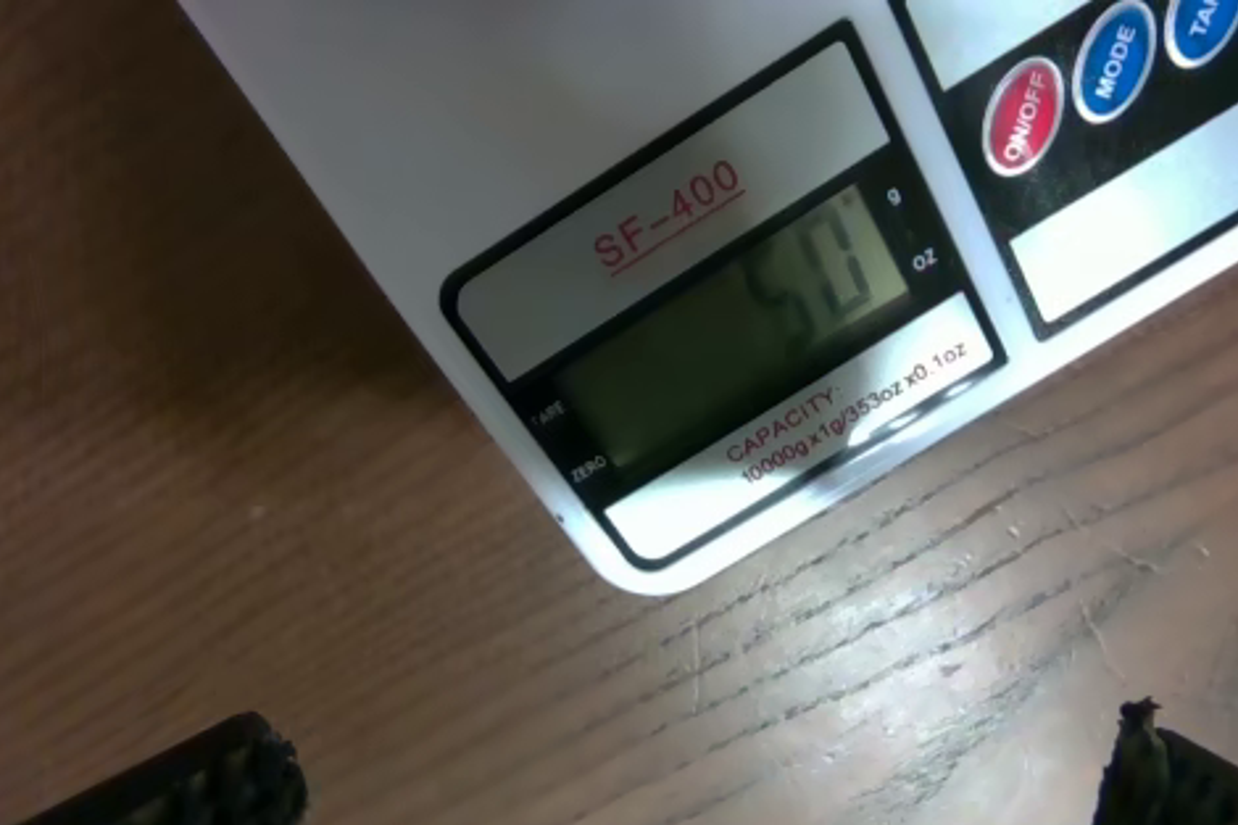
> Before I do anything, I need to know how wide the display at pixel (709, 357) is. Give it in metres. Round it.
0.02 m
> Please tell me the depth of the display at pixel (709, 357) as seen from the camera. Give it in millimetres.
129 mm
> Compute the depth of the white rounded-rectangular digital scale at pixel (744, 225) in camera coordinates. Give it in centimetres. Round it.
12 cm
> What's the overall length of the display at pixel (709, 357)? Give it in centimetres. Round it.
5 cm
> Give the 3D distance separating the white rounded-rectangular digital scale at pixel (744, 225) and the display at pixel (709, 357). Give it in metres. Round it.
0.02 m
